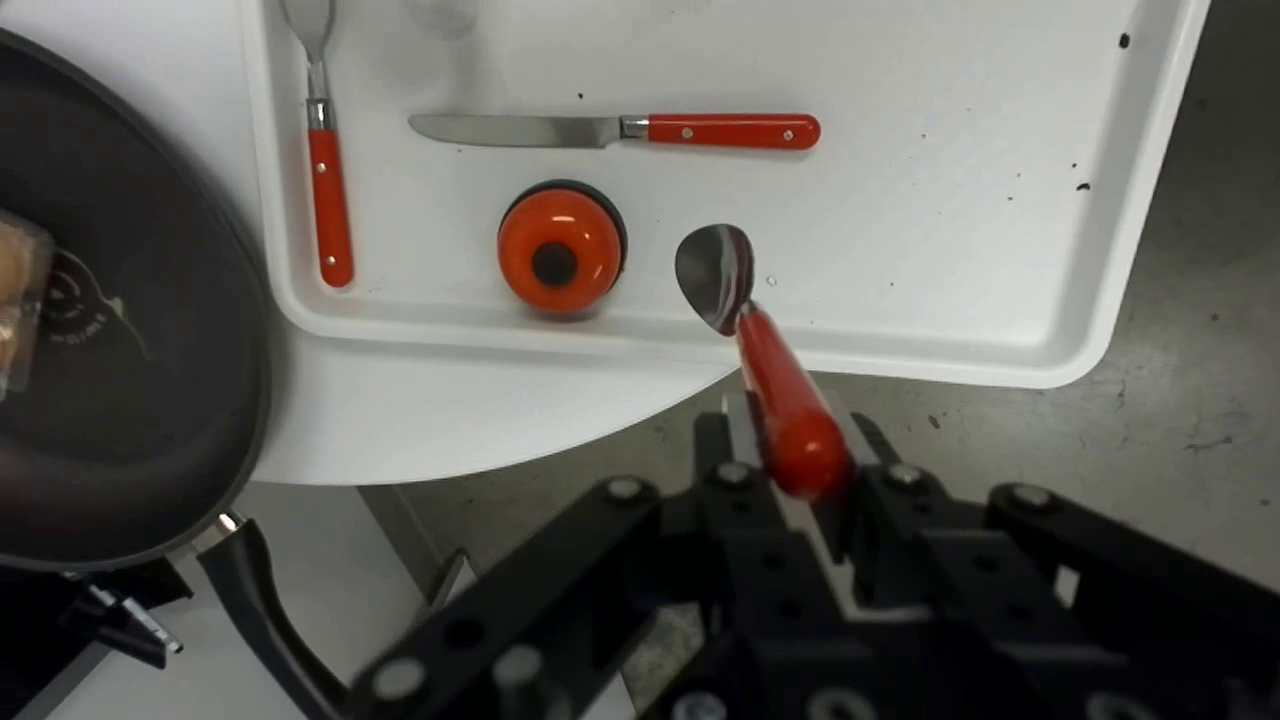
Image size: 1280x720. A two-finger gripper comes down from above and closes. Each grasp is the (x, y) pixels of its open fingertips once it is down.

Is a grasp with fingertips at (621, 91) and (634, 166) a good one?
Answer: Yes

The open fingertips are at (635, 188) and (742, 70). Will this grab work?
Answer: Yes

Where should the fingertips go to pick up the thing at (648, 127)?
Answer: [[641, 171], [657, 84]]

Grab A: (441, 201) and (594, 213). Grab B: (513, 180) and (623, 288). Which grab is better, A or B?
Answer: B

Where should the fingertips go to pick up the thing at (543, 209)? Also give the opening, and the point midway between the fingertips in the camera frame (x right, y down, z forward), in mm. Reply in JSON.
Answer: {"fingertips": [[503, 182], [625, 293]], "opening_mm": 88, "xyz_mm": [-39, -66, 398]}

